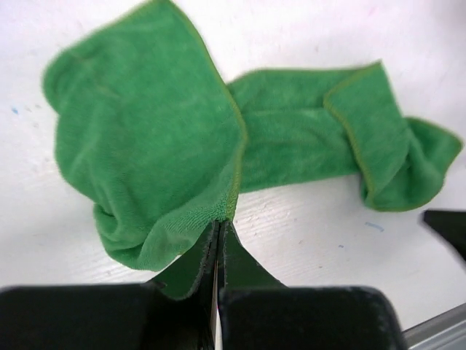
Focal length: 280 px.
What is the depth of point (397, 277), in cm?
32.1
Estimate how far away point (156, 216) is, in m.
0.257
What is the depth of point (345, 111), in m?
0.267
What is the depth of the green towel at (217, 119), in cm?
26.0
